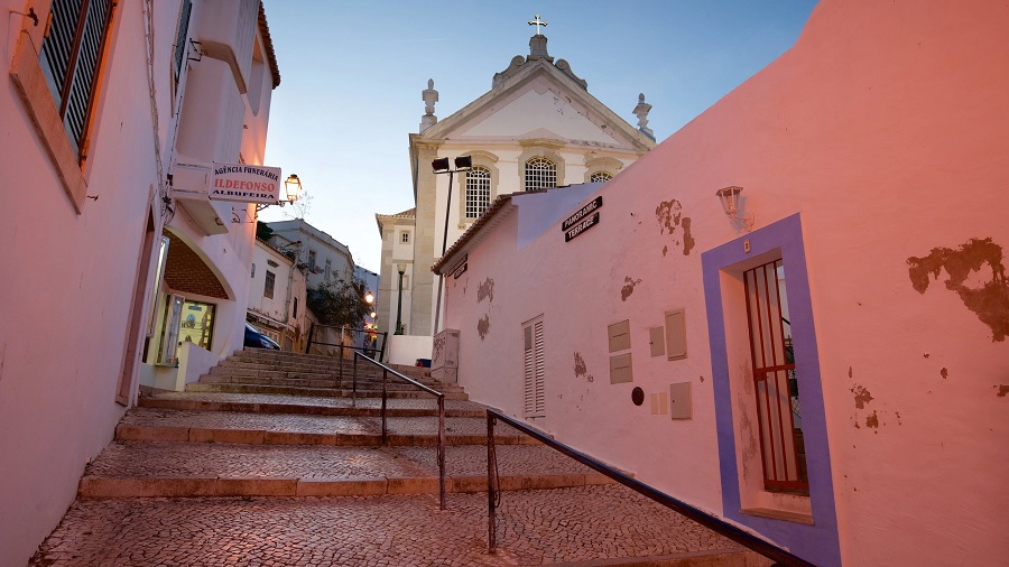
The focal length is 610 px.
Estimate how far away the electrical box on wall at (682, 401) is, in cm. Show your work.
Edges: (680, 382), (682, 420)
Real size ≈ 33.0 cm
Size in pixels = √((682 − 680)² + (420 − 382)²) = 38 px
Distance from the camera = focal length × real size ÷ size in pixels = 610 × 33.0 ÷ 38 = 529.7 cm
